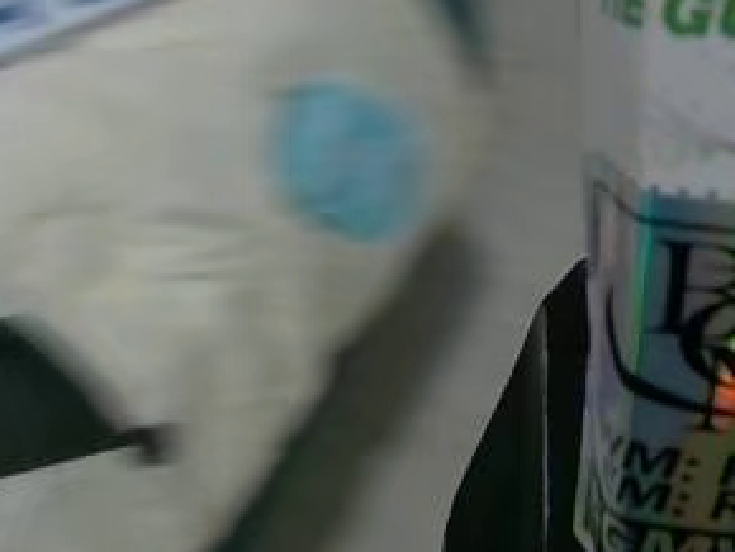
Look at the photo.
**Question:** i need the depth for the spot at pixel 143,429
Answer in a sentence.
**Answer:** The scene depth at the spot at pixel 143,429 is 47.2 centimetres.

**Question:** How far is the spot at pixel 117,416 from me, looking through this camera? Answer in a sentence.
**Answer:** Measured from the camera, the spot at pixel 117,416 is 46.6 centimetres away.

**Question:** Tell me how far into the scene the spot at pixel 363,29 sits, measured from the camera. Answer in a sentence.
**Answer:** The camera is separated from the spot at pixel 363,29 by 53.9 centimetres.

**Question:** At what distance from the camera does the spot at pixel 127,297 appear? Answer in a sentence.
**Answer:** The scene depth at the spot at pixel 127,297 is 48.0 centimetres.

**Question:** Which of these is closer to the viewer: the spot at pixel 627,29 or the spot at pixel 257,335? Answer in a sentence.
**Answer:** Of the spot at pixel 627,29 and the spot at pixel 257,335, the camera is closer to the spot at pixel 627,29.

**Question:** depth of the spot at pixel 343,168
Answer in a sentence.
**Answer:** From the look of it, the spot at pixel 343,168 is 53.7 centimetres from the camera.

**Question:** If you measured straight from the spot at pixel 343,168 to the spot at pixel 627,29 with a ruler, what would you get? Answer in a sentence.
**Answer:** The distance separating the spot at pixel 343,168 and the spot at pixel 627,29 is roughly 48.7 centimetres.

